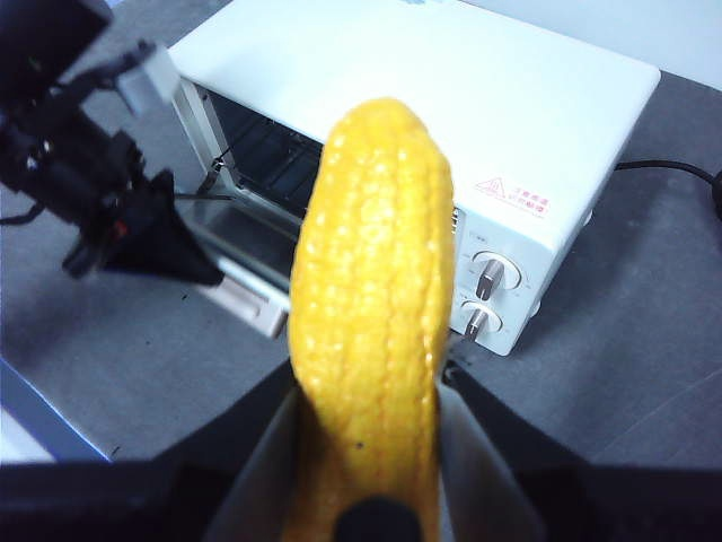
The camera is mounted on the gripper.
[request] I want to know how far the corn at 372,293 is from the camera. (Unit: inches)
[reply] It's 4.1 inches away.
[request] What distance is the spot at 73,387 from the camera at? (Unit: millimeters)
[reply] Somewhere near 494 millimeters.
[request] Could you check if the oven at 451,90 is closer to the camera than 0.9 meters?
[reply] Yes.
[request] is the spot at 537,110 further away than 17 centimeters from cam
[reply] Yes.
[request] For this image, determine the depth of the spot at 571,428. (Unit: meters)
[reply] Looks like 0.462 meters.
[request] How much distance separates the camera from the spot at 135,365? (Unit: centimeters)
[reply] I'd say 50.4 centimeters.
